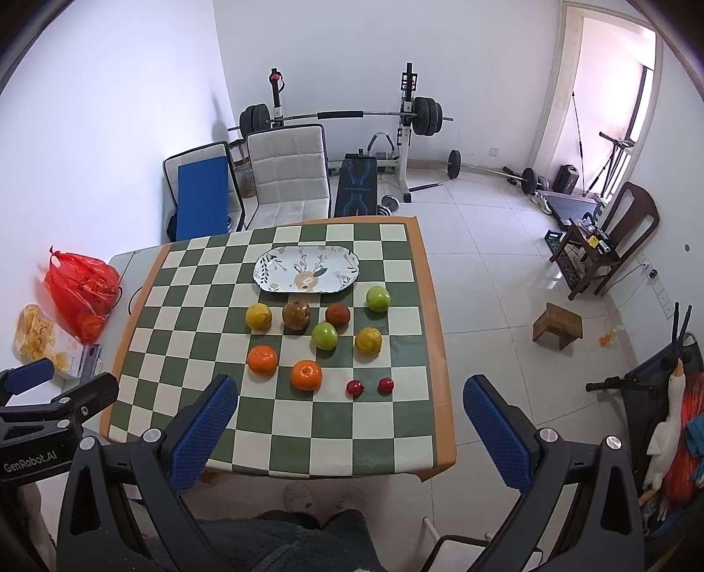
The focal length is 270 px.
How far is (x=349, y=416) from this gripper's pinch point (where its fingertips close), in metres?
0.42

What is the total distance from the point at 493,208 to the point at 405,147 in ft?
3.03

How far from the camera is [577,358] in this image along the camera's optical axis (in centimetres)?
123.8

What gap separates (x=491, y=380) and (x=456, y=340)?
0.29m

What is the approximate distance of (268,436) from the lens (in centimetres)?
47.8

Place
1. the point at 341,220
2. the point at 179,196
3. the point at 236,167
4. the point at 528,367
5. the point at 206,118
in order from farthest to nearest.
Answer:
the point at 236,167
the point at 206,118
the point at 528,367
the point at 179,196
the point at 341,220

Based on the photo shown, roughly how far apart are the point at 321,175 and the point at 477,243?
1200 millimetres

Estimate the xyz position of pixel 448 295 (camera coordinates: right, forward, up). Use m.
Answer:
(0.585, 1.539, 0.020)

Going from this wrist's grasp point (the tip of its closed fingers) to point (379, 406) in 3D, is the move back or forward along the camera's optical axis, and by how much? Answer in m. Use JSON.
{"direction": "forward", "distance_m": 0.383}

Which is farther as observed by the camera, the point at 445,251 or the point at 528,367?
the point at 445,251

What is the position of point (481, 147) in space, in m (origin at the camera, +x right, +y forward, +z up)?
(1.312, 2.179, 1.512)

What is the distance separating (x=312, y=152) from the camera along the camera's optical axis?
3.945ft

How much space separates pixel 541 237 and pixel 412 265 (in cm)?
190.1

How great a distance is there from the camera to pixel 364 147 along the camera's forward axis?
7.193 ft

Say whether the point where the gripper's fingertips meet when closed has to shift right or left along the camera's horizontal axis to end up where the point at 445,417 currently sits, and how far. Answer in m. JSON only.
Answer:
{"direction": "right", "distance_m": 0.193}

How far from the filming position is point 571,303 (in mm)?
1470

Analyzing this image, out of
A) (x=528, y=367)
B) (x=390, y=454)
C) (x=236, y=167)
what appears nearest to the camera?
(x=390, y=454)

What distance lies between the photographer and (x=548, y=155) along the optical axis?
6.559 ft

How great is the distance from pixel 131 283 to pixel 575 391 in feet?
7.29

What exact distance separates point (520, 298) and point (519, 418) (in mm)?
1770

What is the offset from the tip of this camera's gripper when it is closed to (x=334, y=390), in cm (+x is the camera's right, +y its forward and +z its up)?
(-3.3, 40.5, -15.1)

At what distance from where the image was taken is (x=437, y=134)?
2111mm

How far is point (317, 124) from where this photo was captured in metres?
1.11

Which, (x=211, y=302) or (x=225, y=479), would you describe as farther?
(x=225, y=479)

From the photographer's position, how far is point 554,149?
1927 mm

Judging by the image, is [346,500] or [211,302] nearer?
[211,302]

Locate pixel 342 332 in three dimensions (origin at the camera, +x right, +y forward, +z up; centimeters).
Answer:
(-1.7, 60.9, -7.7)
